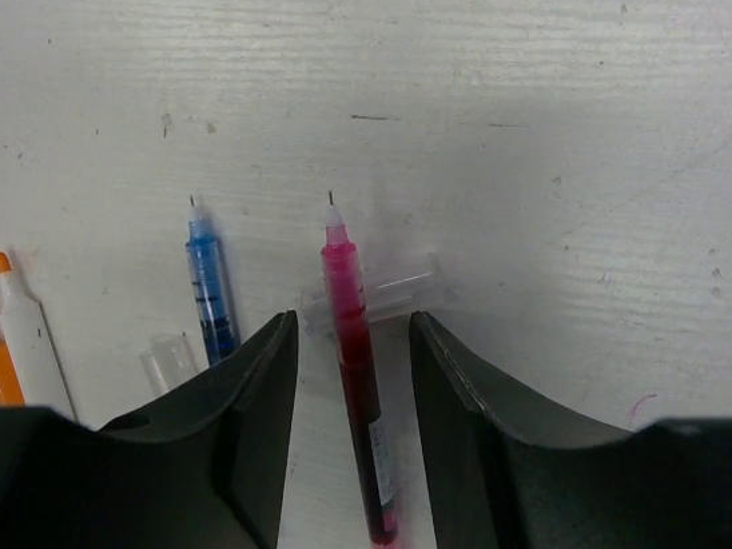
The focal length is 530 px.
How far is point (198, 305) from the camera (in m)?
0.16
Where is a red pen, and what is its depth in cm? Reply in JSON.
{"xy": [354, 351], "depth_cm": 14.4}
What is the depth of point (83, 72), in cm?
16.2
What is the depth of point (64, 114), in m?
0.17
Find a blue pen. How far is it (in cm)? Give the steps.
Location: (209, 293)
Endpoints: (192, 282), (229, 275)
Apparent span = √((229 - 192)² + (282 - 275)²) = 38 px
Physical span ≈ 1.1 cm
Distance from the camera = focal length × physical span / apparent span = 530 × 1.1 / 38 = 15.3 cm
